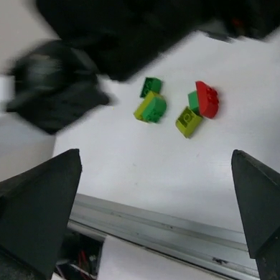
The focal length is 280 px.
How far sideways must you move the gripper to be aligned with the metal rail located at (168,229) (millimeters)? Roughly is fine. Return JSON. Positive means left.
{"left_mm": -9}
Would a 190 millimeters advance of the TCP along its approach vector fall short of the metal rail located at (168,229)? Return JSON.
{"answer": false}
